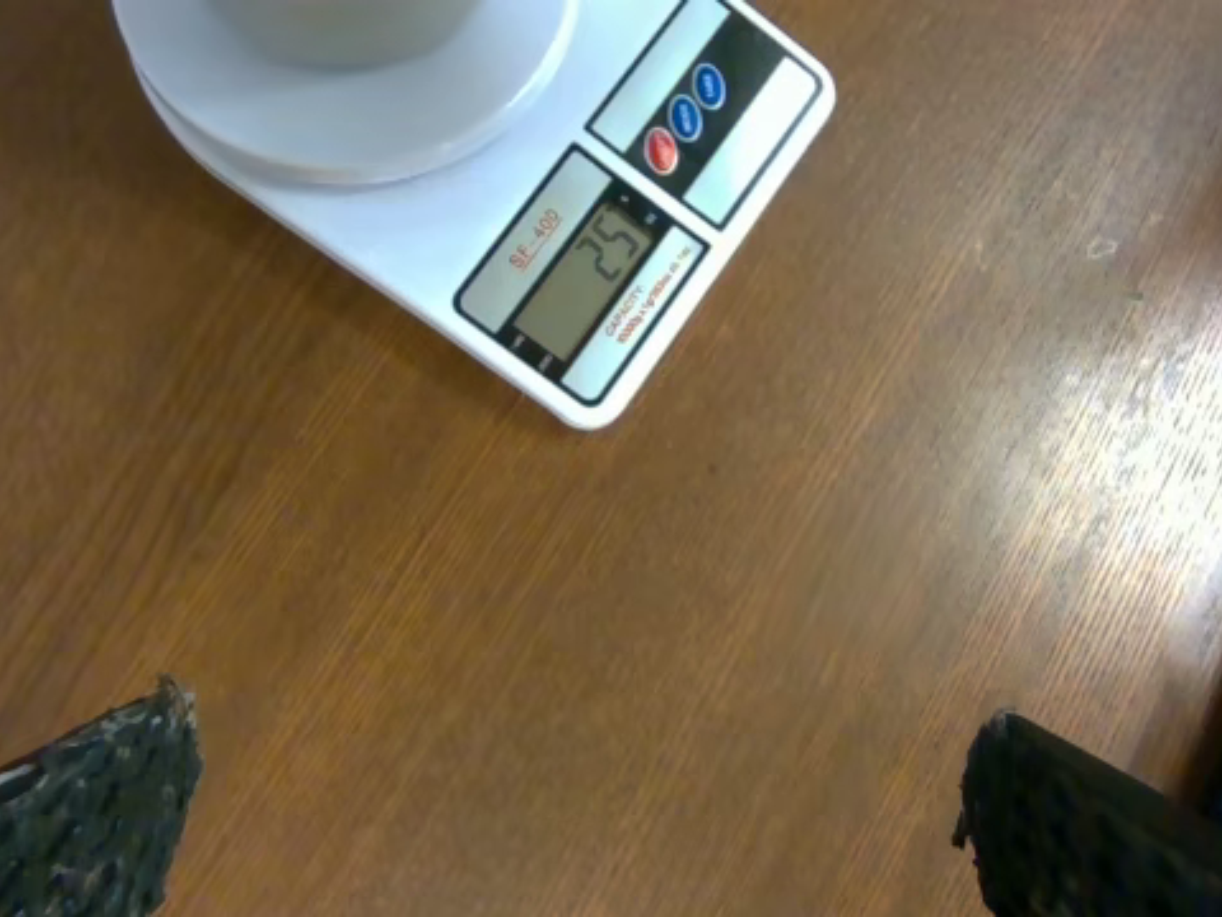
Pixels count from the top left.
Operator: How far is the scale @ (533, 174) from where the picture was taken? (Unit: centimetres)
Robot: 26.4
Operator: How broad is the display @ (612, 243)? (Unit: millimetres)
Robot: 20
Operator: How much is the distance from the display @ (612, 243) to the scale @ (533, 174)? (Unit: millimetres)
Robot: 33
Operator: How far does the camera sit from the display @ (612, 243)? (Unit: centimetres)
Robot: 26.6
